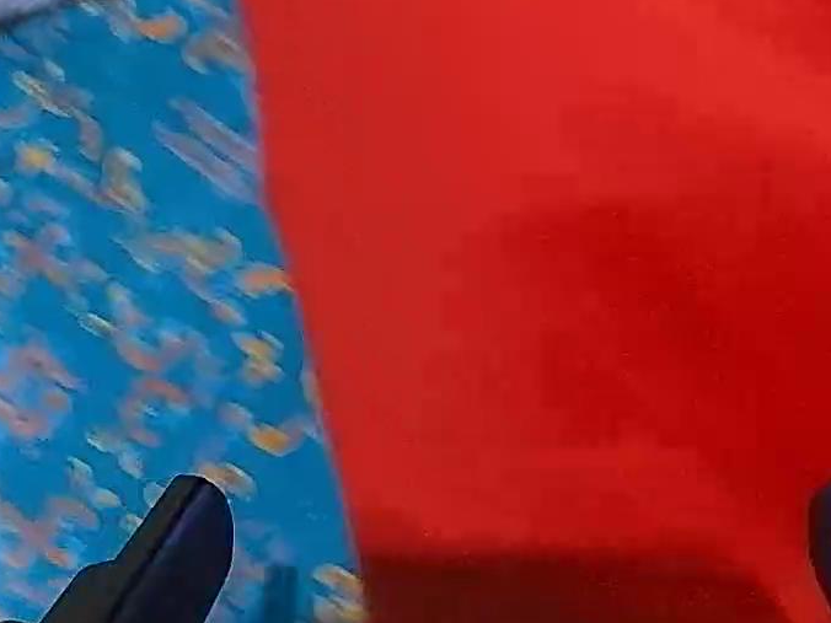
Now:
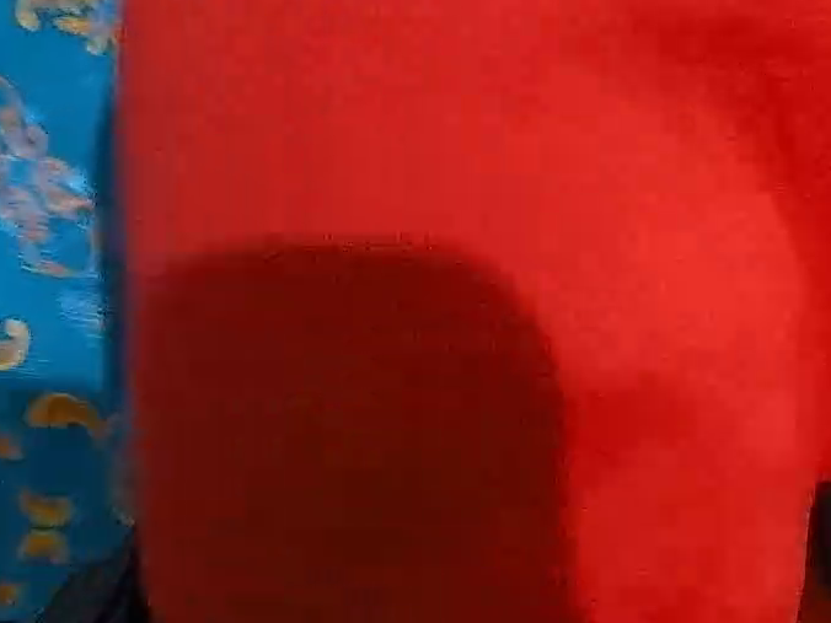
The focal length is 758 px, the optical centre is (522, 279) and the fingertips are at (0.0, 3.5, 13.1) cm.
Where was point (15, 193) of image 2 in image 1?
[214, 162]
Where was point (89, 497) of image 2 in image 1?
[290, 333]
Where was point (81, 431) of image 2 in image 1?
[283, 290]
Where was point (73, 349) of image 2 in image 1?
[267, 242]
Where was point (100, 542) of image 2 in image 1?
[296, 364]
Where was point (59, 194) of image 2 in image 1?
[241, 154]
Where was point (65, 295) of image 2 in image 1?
[258, 213]
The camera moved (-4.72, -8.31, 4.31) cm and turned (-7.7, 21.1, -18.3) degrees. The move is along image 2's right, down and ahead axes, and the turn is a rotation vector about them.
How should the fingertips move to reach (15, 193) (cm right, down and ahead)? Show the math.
Match in image 1: (214, 162)
Lens distortion: significant, but it mostly cancels in the depth
Without the rotation = (214, 162) rotated by (7.7, -21.1, 18.3) degrees = (-115, -165)
Disparity in y = -165 - 193 = -358 px
Pixels from centre = -165 - 279 = -444 px
Depth = (focal length × move down - pixels from centre × move ahead) / disparity = (758 × (-8.31) - (-444) × 4.31) / (-358) = (-6298.98 - (-1913.64)) / (-358) = -4385.34 / (-358) = 12.2 cm
Right of the camera ≈ -9.8 cm
Down from the camera ≈ -1.7 cm
Offset = (right, down, depth) - fingertips = (-9.8, -1.7, 12.2) - (0.0, 3.5, 13.1) = (-9.8, -5.2, -0.9) cm
Between the fingers? no
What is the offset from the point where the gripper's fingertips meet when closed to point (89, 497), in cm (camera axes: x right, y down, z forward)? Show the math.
Match in image 1: (290, 333)
Lens distortion: too large to triangulate
Depth ≈ 12.3 cm
Right of the camera ≈ -8.3 cm
Down from the camera ≈ 4.2 cm
Offset = (right, down, depth) - fingertips = (-8.3, 4.2, 12.3) - (0.0, 3.5, 13.1) = (-8.3, 0.7, -0.8) cm
Between the fingers? no
